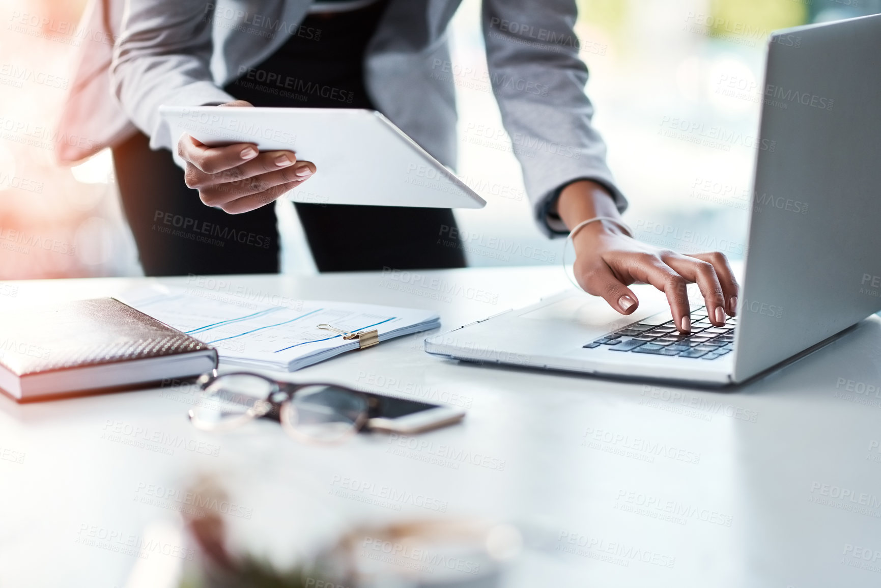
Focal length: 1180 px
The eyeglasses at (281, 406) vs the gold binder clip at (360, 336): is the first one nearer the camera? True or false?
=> True
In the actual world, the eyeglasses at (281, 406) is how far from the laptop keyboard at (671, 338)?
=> 0.326 m
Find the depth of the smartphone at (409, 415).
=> 0.774 m
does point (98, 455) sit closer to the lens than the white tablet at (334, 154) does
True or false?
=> True
